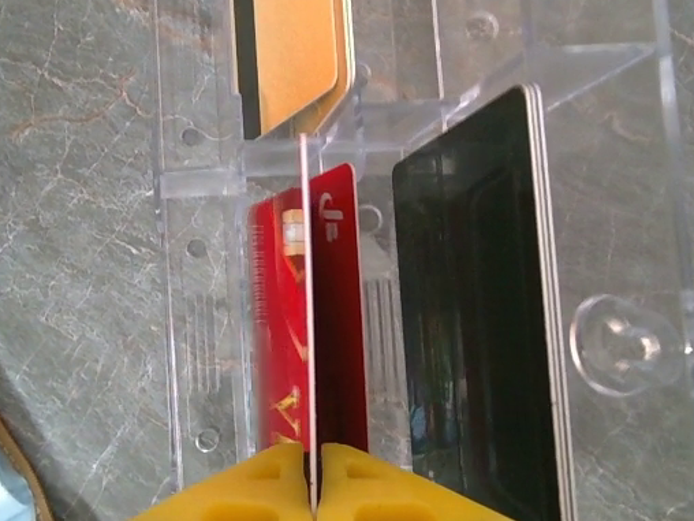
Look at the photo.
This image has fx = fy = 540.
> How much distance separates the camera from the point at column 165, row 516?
2.6 inches
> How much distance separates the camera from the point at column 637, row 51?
7.7 inches
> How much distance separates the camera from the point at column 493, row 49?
7.4 inches
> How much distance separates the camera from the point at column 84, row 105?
6.8 inches
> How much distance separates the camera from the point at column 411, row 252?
4.8 inches
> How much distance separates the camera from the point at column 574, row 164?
7.5 inches
